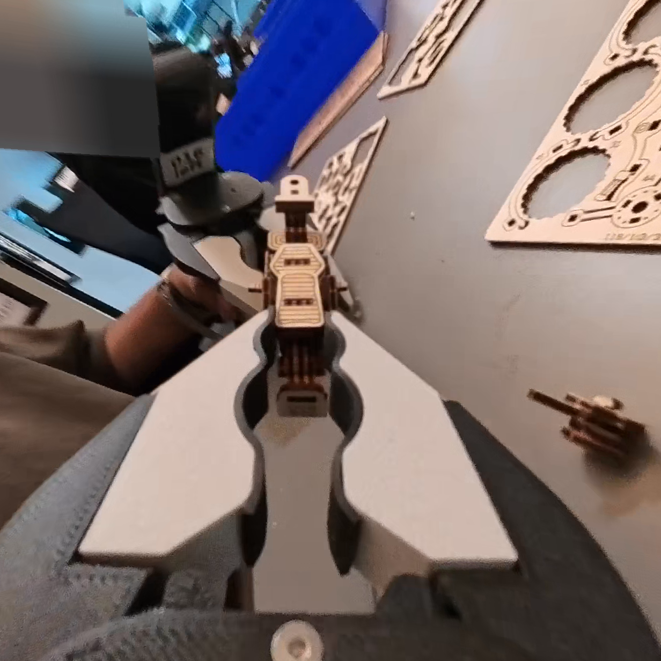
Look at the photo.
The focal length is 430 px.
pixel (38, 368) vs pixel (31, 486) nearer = Pixel (31, 486).
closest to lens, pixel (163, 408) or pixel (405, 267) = Pixel (163, 408).
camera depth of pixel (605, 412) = 11.3cm.
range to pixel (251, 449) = 8.0cm.
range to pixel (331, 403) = 11.0cm.
